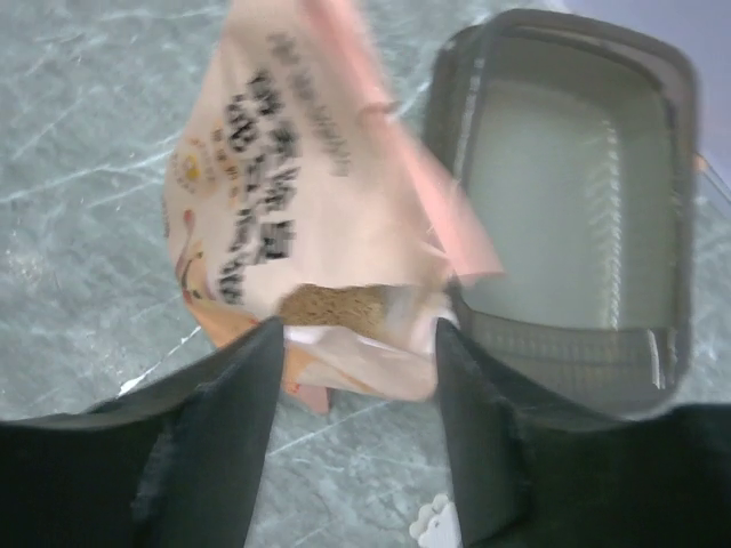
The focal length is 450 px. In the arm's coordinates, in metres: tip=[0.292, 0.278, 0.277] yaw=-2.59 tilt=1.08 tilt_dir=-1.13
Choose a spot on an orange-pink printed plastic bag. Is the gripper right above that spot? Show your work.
Orange-pink printed plastic bag: at (311, 216)
Where the gripper would land: (338, 335)
Gap right in the picture ~ -0.014 m
Gap up in the picture ~ 0.051 m
Picture right, in the arm's axes = (cos(yaw), sin(yaw)) = (cos(-2.59), sin(-2.59)) = (-0.852, -0.524)
Picture up, in the arm's axes = (-sin(yaw), cos(yaw)) = (0.524, -0.852)
Move = gap right * picture right + gap up * picture up = -0.014 * (-0.852, -0.524) + 0.051 * (0.524, -0.852) = (0.039, -0.036) m
Goal = tip + move = (0.292, 0.278) + (0.039, -0.036) = (0.331, 0.242) m
Length of the move = sqrt(0.039**2 + (-0.036)**2) = 0.053 m
Lined up (within 0.02 m)? 0.053 >= 0.02, so no
